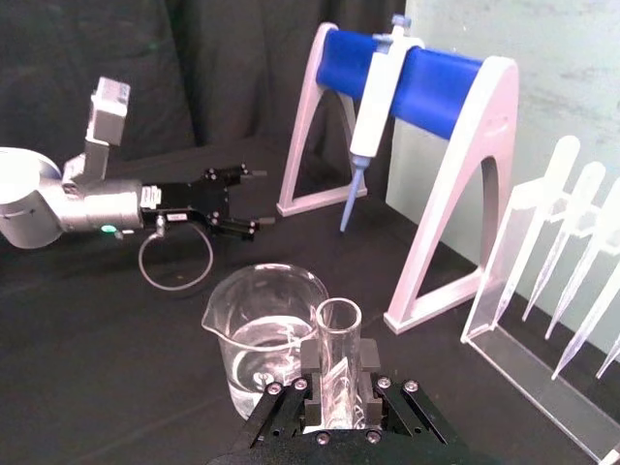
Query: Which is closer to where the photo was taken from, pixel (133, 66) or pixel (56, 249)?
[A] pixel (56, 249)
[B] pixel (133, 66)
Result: A
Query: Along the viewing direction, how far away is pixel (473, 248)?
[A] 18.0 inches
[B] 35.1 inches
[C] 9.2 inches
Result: B
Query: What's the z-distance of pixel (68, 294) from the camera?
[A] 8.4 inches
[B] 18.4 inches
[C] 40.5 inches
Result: B
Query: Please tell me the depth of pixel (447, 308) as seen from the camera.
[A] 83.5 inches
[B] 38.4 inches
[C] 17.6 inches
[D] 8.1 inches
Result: C
